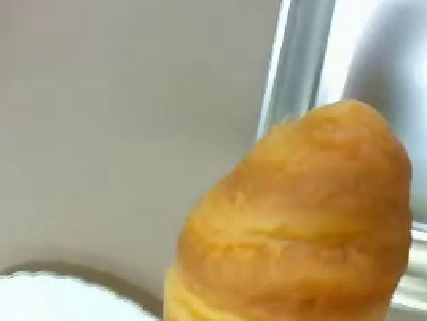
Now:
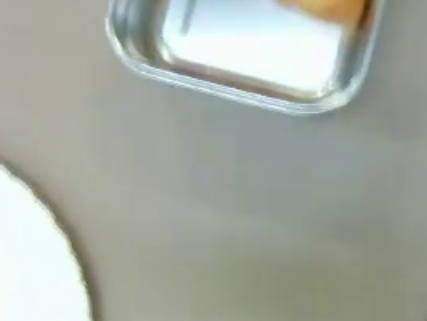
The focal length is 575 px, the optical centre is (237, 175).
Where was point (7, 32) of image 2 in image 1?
[110, 152]
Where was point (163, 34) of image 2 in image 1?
hidden
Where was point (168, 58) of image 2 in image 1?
hidden
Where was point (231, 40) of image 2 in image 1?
hidden
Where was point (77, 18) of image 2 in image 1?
[191, 143]
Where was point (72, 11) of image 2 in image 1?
[184, 135]
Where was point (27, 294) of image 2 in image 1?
out of view
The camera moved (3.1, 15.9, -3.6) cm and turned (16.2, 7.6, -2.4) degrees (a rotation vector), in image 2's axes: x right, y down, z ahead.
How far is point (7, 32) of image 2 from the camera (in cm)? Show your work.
In image 1: (110, 152)
Lens distortion: too large to triangulate
Depth by eye ≈ 33.1 cm
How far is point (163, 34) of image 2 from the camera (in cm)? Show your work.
In image 1: hidden, so can't triangulate
Depth by eye ≈ 31.3 cm
